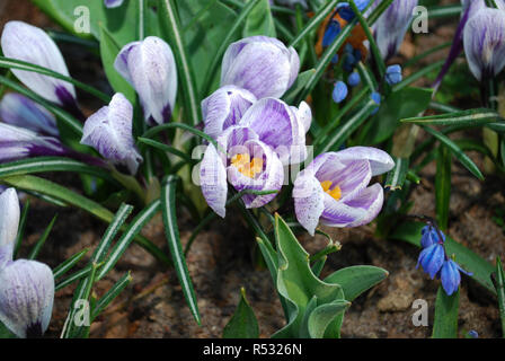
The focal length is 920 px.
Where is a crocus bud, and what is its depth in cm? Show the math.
Position in the image: (151, 76)
Opposite edges: (140, 42), (165, 122)
Size in the image = √((165 − 140)² + (122 − 42)²) = 84 px
Actual size ≈ 4.0 cm
Depth = focal length × actual size ÷ size in the image = 920 × 4.0 ÷ 84 = 43.8 cm
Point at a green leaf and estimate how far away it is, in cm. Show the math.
Position in the image: (177, 245)
Opposite edges: (165, 179), (198, 324)
Size in the image = √((198 − 165)² + (324 − 179)²) = 149 px
Actual size ≈ 7.0 cm
Depth = focal length × actual size ÷ size in the image = 920 × 7.0 ÷ 149 = 43.2 cm
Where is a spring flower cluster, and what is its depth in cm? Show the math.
Position in the image: (439, 260)
Opposite edges: (423, 228), (454, 291)
Size in the image = √((454 − 423)² + (291 − 228)²) = 70 px
Actual size ≈ 3.2 cm
Depth = focal length × actual size ÷ size in the image = 920 × 3.2 ÷ 70 = 42.1 cm
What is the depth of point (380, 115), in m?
0.484
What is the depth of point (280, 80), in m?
0.427
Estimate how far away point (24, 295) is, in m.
0.395
